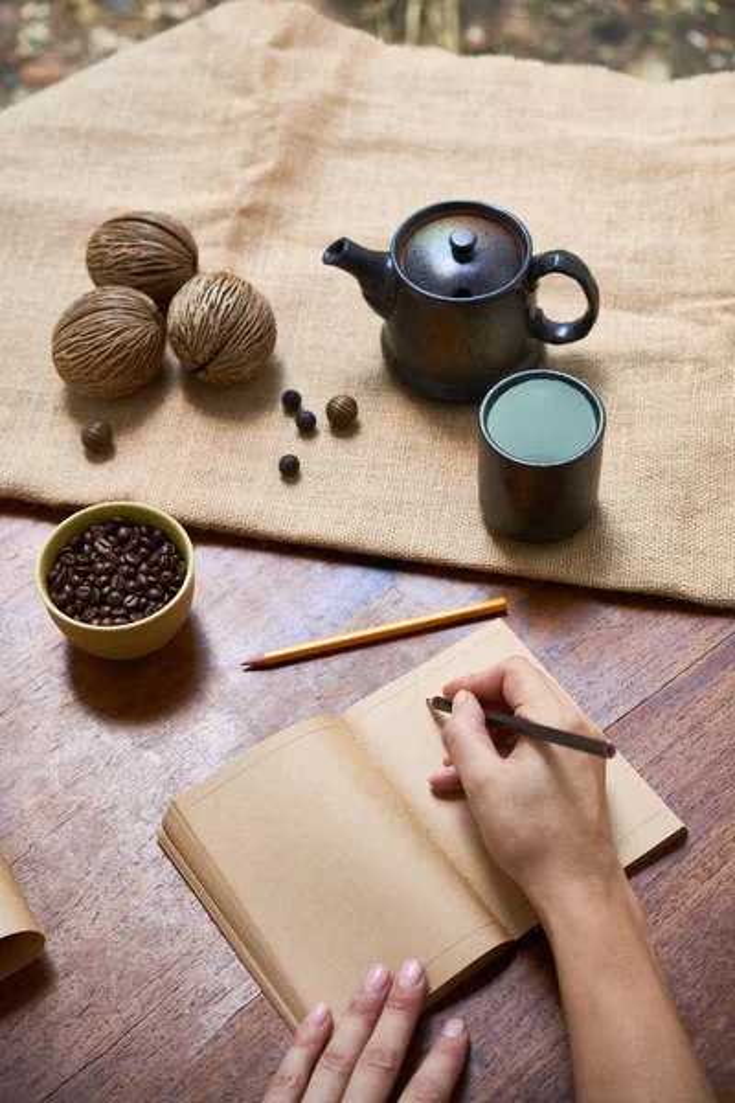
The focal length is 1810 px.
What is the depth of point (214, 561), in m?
1.229
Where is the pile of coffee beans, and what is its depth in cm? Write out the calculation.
Location: (116, 574)
Opposite edges: (48, 589), (182, 559)
Size in pixels = √((182 - 48)² + (589 - 559)²) = 137 px
Physical size ≈ 8.7 cm
Depth = focal length · physical size / size in pixels = 1810 · 8.7 / 137 = 114.9 cm
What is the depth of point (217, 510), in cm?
123.7
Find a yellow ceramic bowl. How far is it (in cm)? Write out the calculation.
Location: (124, 633)
Opposite edges: (98, 506), (138, 657)
Size in pixels = √((138 - 98)² + (657 - 506)²) = 156 px
Physical size ≈ 9.8 cm
Depth = focal length · physical size / size in pixels = 1810 · 9.8 / 156 = 113.7 cm
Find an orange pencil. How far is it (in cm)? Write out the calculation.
Location: (379, 633)
Opposite edges: (243, 664), (506, 603)
Size in pixels = √((506 - 243)² + (664 - 603)²) = 270 px
Physical size ≈ 17.6 cm
Depth = focal length · physical size / size in pixels = 1810 · 17.6 / 270 = 118.0 cm
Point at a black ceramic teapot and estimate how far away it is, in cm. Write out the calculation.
Location: (462, 296)
Opposite edges: (326, 263), (594, 322)
Size in pixels = √((594 - 326)² + (322 - 263)²) = 274 px
Physical size ≈ 18.6 cm
Depth = focal length · physical size / size in pixels = 1810 · 18.6 / 274 = 122.9 cm
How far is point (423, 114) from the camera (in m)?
1.455
